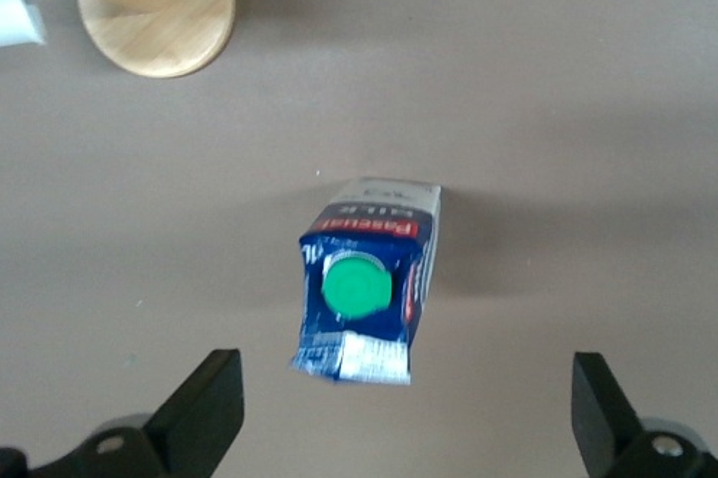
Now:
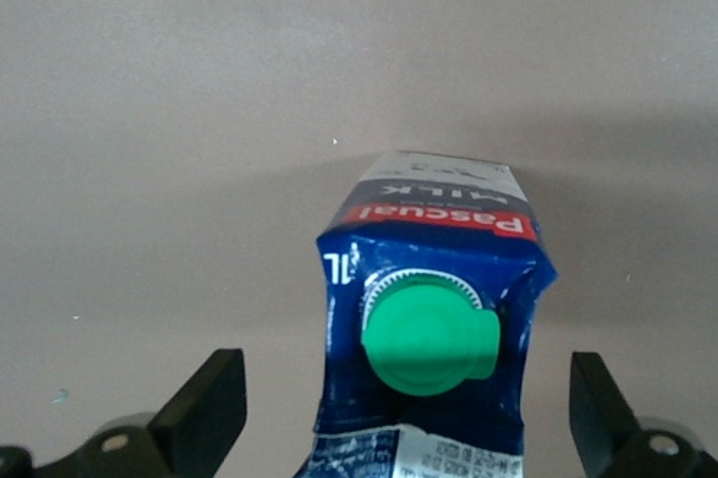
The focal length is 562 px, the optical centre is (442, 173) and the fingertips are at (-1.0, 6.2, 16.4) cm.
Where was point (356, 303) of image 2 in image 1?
[319, 274]
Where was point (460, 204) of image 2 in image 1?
[381, 217]
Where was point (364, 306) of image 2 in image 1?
[323, 276]
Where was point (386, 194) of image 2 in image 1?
[341, 212]
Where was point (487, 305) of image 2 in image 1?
[387, 272]
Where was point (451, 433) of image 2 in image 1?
[370, 333]
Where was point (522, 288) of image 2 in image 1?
[406, 262]
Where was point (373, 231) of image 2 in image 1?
[330, 234]
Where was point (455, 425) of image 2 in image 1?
[372, 330]
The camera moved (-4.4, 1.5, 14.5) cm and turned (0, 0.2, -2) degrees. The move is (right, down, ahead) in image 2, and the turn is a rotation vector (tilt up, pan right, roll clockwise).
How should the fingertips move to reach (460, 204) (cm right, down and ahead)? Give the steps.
Same point in image 1: (381, 217)
Lens distortion: small
With the camera's turn undone = (381, 217) rotated by (0, -0.2, 2) degrees = (378, 215)
Parallax in x = 378 - 460 = -82 px
Pixels from centre = 378 - 442 = -64 px
Depth = (focal length * move right - pixels from centre * move ahead) / parallax = (562 * (-4.4) - (-64) * 14.5) / (-82) = (-2472.8 - (-928)) / (-82) = -1544.8 / (-82) = 18.8 cm
Right of the camera = (x - centre x) * depth / focal length = (460 - 442) * 18.8 / 562 = 0.6 cm
Down from the camera = (y - centre y) * depth / focal length = (204 - 173) * 18.8 / 562 = 1.0 cm
Offset = (right, down, depth) - fingertips = (0.6, 1.0, 18.8) - (-1.0, 6.2, 16.4) = (1.6, -5.2, 2.4) cm
If I closed now, would that point be between the fingertips? no
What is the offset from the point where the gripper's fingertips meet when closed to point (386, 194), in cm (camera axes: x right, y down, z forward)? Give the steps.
Same point in image 1: (341, 212)
Lens distortion: small
With the camera's turn undone = (341, 212) rotated by (0, -0.2, 2) degrees = (338, 208)
Parallax in x = 338 - 386 = -48 px
Pixels from centre = 338 - 442 = -104 px
Depth = (focal length * move right - pixels from centre * move ahead) / parallax = (562 * (-4.4) - (-104) * 14.5) / (-48) = (-2472.8 - (-1508)) / (-48) = -964.8 / (-48) = 20.1 cm
Right of the camera = (x - centre x) * depth / focal length = (386 - 442) * 20.1 / 562 = -2.0 cm
Down from the camera = (y - centre y) * depth / focal length = (194 - 173) * 20.1 / 562 = 0.8 cm
Offset = (right, down, depth) - fingertips = (-2.0, 0.8, 20.1) - (-1.0, 6.2, 16.4) = (-1.0, -5.4, 3.7) cm
If I closed now, would that point be between the fingertips? no
